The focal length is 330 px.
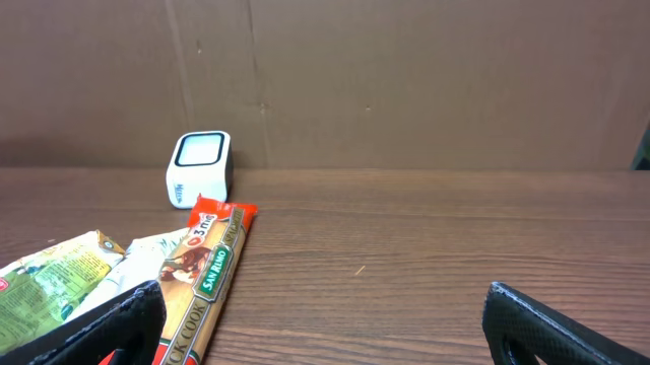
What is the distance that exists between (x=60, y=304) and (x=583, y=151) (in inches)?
31.05

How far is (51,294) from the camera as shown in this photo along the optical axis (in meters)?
0.274

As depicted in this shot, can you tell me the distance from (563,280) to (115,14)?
2.522ft

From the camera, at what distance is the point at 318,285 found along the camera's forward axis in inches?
14.27

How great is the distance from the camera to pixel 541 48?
1.734ft

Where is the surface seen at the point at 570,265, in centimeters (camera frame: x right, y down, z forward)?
(28.9, 9.8, 37.9)

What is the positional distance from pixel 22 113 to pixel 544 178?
102.2 centimetres

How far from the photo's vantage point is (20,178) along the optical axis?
65.7 cm

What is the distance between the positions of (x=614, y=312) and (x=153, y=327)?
1.351ft

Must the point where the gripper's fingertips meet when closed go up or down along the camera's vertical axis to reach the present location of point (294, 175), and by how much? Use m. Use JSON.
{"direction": "up", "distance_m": 0.045}

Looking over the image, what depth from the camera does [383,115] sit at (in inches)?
23.69

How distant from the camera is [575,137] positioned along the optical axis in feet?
1.934

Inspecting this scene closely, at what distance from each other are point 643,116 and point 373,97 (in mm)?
465

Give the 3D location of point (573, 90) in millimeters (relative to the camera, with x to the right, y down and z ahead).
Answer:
(427, -154, 554)

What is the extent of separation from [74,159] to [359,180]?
0.614 m

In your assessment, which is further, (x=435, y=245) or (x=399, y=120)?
(x=399, y=120)

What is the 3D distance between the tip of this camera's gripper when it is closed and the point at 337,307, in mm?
257

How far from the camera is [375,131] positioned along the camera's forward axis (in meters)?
0.617

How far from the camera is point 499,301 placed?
0.285 feet

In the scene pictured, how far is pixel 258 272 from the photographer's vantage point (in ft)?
1.260

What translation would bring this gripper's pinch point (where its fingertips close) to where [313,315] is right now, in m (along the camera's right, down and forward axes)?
(-0.008, 0.098, 0.230)

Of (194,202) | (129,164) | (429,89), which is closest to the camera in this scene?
(194,202)

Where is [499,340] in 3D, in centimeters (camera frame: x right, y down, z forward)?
(4.7, 4.2, 8.7)

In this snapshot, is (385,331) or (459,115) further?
(459,115)

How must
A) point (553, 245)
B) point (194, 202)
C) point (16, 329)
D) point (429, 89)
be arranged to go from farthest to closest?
point (429, 89)
point (194, 202)
point (553, 245)
point (16, 329)

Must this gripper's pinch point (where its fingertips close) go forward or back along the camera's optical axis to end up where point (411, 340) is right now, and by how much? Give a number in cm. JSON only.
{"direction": "forward", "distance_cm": 20.2}

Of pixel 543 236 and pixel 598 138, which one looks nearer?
pixel 543 236
